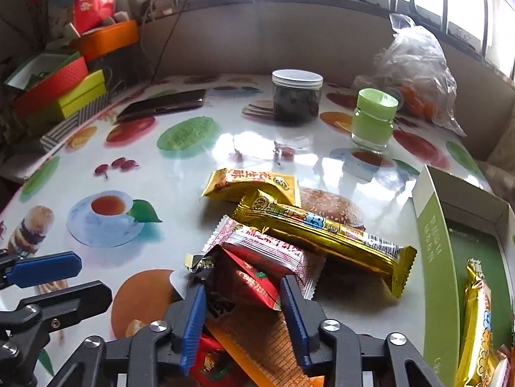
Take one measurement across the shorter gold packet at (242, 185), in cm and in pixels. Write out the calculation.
Real span ≈ 7.5 cm
Edges: (208, 183), (299, 190)
Apparent span = √((299 - 208)² + (190 - 183)²) = 91 px
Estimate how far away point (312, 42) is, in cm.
38.0
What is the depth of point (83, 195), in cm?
21.0
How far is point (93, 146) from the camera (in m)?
0.287
